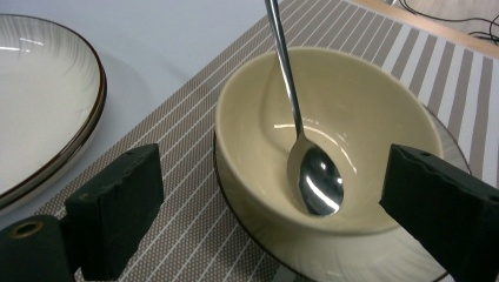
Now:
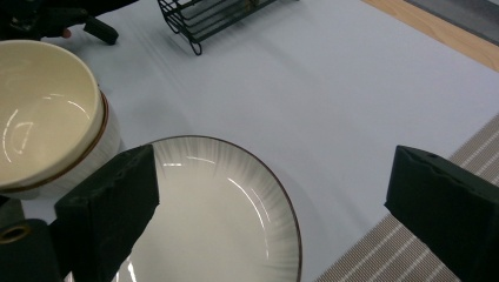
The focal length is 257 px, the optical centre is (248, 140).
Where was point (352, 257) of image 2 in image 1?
[174, 100]
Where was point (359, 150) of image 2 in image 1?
[179, 31]
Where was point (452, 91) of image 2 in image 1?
out of view
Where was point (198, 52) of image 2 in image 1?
out of view
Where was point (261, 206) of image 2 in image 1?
[74, 70]
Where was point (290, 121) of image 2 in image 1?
[112, 19]
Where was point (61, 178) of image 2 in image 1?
out of view
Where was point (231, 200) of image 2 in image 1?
[41, 74]
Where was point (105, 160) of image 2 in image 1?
out of view
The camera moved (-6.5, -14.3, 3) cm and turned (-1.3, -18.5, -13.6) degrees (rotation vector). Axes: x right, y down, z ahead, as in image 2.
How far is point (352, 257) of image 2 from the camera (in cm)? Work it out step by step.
Same point in image 1: (174, 100)
Lens distortion: small
Corrected for the turn = (174, 100) rotated by (1.3, 18.5, 13.6) degrees = (270, 89)
Shift in y = 89 - 257 = -168 px
Pixels from centre = 89 - 140 = -51 px
Depth = (focal length * move down - pixels from centre * move ahead) / shift = (257 * (-14.3) - (-51) * 3) / (-168) = (-3675.1 - (-153)) / (-168) = -3522.1 / (-168) = 21.0 cm
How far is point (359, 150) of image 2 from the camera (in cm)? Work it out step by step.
Same point in image 1: (179, 31)
Lens distortion: small
Corrected for the turn = (179, 31) rotated by (1.3, 18.5, 13.6) degrees = (290, 23)
Shift in y = 23 - 150 = -127 px
Pixels from centre = 23 - 140 = -117 px
Depth = (focal length * move down - pixels from centre * move ahead) / shift = (257 * (-14.3) - (-117) * 3) / (-127) = (-3675.1 - (-351)) / (-127) = -3324.1 / (-127) = 26.2 cm
